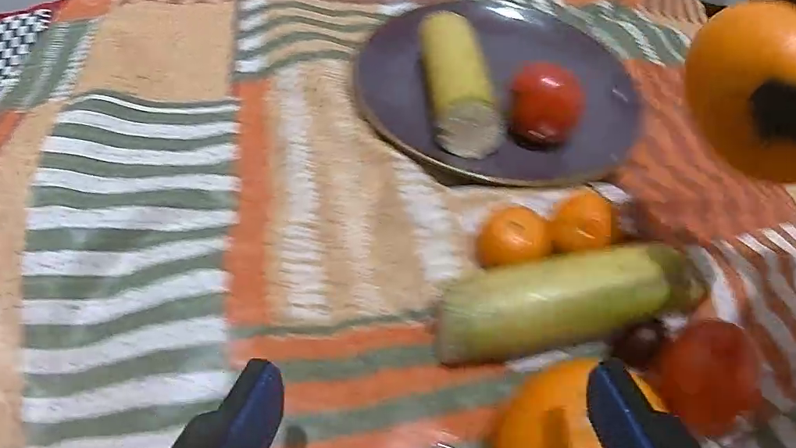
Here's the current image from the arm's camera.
**Question:** In the photo, does the red tomato @ (546, 103) lie right or left of the patchwork striped cloth @ (124, 173)?
**Answer:** Right

**Question:** Would the long corn cob @ (565, 299) be narrow enough to fit between fingers spread 10 cm apart?
**Answer:** Yes

**Question:** To reach the purple plate @ (601, 99), does the patchwork striped cloth @ (124, 173) need to go left or right, judging by the image?
**Answer:** Right

**Question:** The small dark fruit @ (644, 342) doesn't move, so does the purple plate @ (601, 99) have to travel farther from the camera or closer to the camera to get to it?
**Answer:** Closer

**Question:** From the viewpoint of the camera, is the patchwork striped cloth @ (124, 173) to the right or left of the long corn cob @ (565, 299)?
**Answer:** Left

**Question:** To put the small dark fruit @ (644, 342) where the patchwork striped cloth @ (124, 173) is, should it go right or left in the photo?
**Answer:** Left

**Question:** Along the camera's depth axis, is the long corn cob @ (565, 299) closer or farther than the purple plate @ (601, 99)?
**Answer:** Closer

**Question:** Answer up or down. In the frame, which way is the patchwork striped cloth @ (124, 173) from the red tomato @ (546, 103)?
**Answer:** Down

